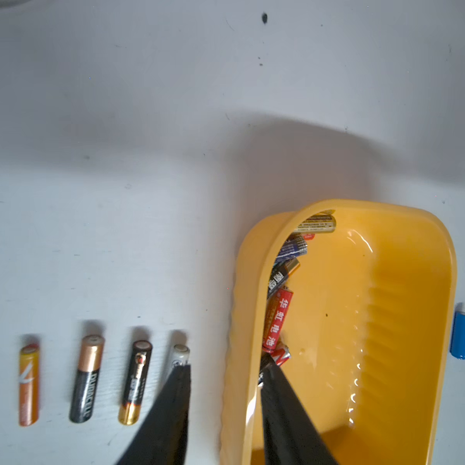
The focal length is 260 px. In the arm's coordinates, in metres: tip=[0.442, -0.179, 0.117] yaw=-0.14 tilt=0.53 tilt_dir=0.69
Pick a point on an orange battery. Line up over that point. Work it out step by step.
Orange battery: at (29, 352)
Going straight down, the gripper lands at: (177, 290)
Error right in the picture: about -0.090 m
Error up in the picture: about -0.024 m
Picture right, in the arm's axes = (cos(yaw), sin(yaw)) = (cos(-0.14), sin(-0.14)) = (0.990, -0.140)
Picture up, in the arm's axes = (-sin(yaw), cos(yaw)) = (0.140, 0.990)
Move = error right * picture right + error up * picture up = -0.090 * (0.990, -0.140) + (-0.024) * (0.140, 0.990) = (-0.092, -0.011) m
Goal = tip + move = (0.442, -0.179) + (-0.092, -0.011) = (0.350, -0.190) m
Length of the move = sqrt((-0.092)^2 + (-0.011)^2) = 0.093 m
Lined up to begin with (within 0.02 m)? 0.093 >= 0.02, so no
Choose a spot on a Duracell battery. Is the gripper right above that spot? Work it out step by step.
Duracell battery: at (91, 351)
Going straight down, the gripper lands at: (177, 290)
Error right in the picture: about -0.056 m
Error up in the picture: about -0.027 m
Picture right, in the arm's axes = (cos(yaw), sin(yaw)) = (cos(-0.14), sin(-0.14)) = (0.990, -0.140)
Picture up, in the arm's axes = (-sin(yaw), cos(yaw)) = (0.140, 0.990)
Move = error right * picture right + error up * picture up = -0.056 * (0.990, -0.140) + (-0.027) * (0.140, 0.990) = (-0.059, -0.019) m
Goal = tip + move = (0.442, -0.179) + (-0.059, -0.019) = (0.383, -0.198) m
Length of the move = sqrt((-0.059)^2 + (-0.019)^2) = 0.062 m
Lined up (within 0.02 m)? 0.062 >= 0.02, so no
